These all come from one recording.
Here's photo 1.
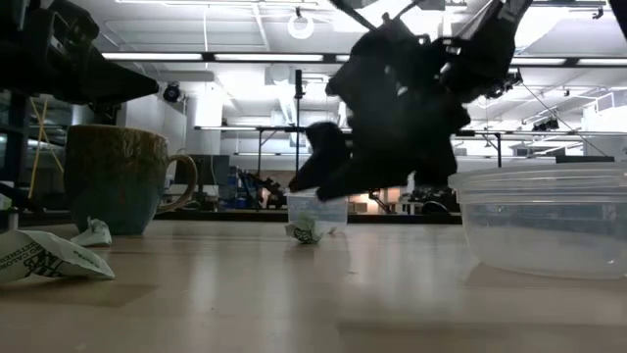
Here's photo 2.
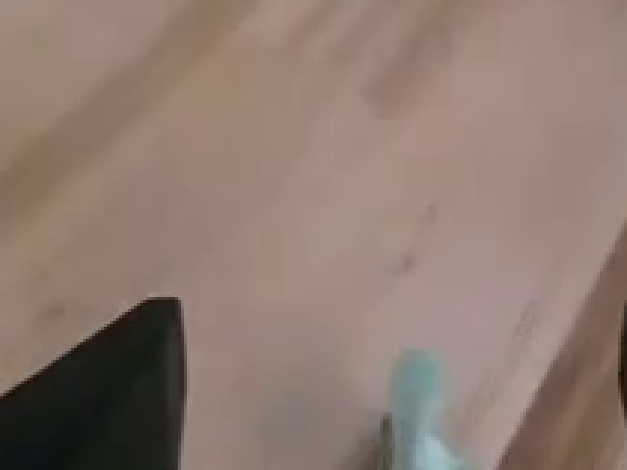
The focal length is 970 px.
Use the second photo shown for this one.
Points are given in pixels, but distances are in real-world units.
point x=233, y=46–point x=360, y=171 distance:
3.9 centimeters.
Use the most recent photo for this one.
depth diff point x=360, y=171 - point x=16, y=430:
11.0 centimeters.
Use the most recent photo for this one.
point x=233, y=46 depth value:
19.5 centimeters.
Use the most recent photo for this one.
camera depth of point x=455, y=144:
19.2 centimeters.
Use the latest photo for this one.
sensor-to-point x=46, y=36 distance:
18.9 centimeters.
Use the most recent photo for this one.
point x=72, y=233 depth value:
16.7 centimeters.
